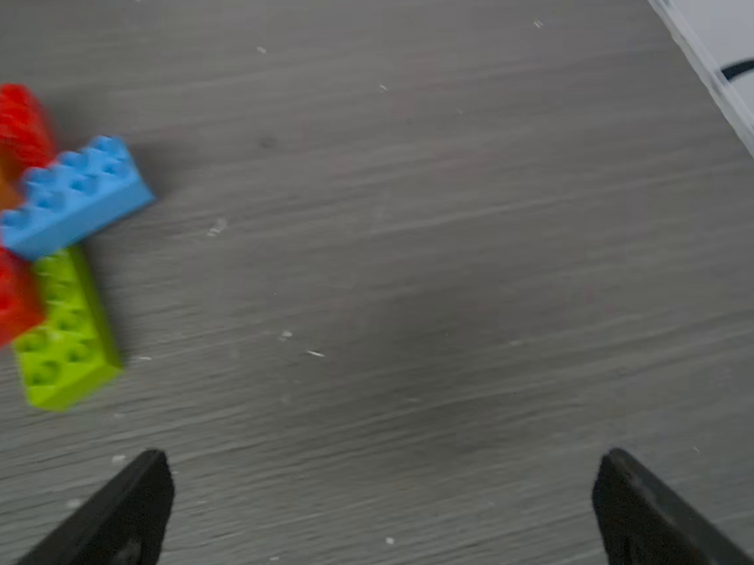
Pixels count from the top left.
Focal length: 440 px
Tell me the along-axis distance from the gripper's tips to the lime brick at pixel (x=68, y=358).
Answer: 93 mm
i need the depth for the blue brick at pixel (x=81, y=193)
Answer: 220 mm
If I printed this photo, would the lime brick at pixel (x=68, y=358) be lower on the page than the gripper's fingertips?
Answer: No
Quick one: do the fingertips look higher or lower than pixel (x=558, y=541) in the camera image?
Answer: Higher
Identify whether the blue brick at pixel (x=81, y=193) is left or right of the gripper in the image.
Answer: Left
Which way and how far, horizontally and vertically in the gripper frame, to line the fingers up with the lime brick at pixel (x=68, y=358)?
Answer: 150 mm to the left, 58 mm down
